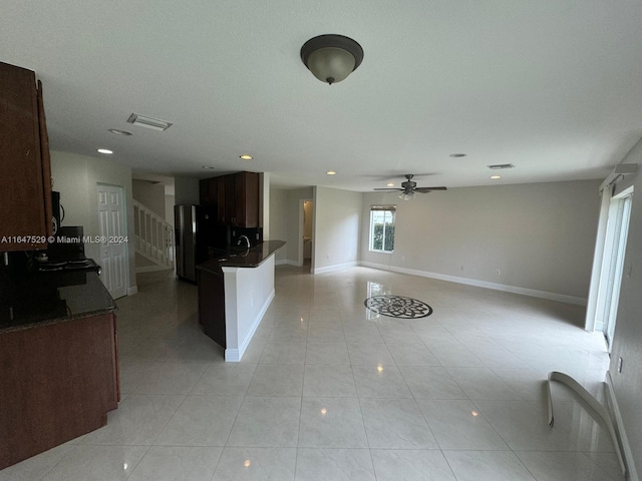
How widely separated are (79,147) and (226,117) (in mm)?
2649

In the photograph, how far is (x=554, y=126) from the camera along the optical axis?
6.87ft

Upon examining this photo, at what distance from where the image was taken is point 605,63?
1.25 metres

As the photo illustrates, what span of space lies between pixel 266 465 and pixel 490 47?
2.56 meters

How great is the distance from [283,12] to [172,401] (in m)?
2.71

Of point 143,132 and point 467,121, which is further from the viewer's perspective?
point 143,132

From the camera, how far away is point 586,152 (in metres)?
2.85

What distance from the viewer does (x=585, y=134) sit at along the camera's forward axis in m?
2.27

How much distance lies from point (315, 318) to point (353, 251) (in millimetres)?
4384

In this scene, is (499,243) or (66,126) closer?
(66,126)

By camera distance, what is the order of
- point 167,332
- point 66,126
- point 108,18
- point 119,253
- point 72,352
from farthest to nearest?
point 119,253 → point 167,332 → point 66,126 → point 72,352 → point 108,18

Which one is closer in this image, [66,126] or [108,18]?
[108,18]

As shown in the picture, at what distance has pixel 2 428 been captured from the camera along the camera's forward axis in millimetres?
1538

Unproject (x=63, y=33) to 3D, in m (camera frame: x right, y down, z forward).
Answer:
(-1.14, -0.92, 1.15)

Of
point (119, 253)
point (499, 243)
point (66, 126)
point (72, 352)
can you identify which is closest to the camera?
point (72, 352)

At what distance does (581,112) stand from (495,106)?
631 millimetres

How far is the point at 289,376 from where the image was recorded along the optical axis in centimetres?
252

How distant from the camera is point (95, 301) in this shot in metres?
1.91

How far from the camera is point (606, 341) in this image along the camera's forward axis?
3.49 metres

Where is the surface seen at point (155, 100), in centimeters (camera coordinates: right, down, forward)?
(-115, -97, 180)

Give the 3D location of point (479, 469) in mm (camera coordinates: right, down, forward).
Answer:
(996, 1435, 1623)

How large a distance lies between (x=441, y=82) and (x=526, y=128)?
1.22m

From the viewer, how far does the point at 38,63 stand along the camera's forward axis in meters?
1.40
